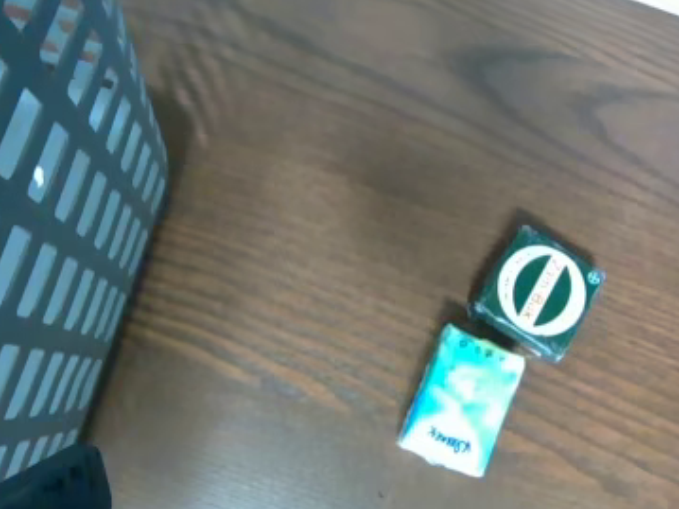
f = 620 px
> Report the depth value at the spot at pixel 55,449. Use mm.
316
> Tell me the distance from the viewpoint to the spot at pixel 118,498. Use mm.
363
> Relative to the camera, is the spot at pixel 103,12 farther off than the spot at pixel 422,315? Answer yes or no.
no
> Camera-to-spot at pixel 163,383 range in mm?
379
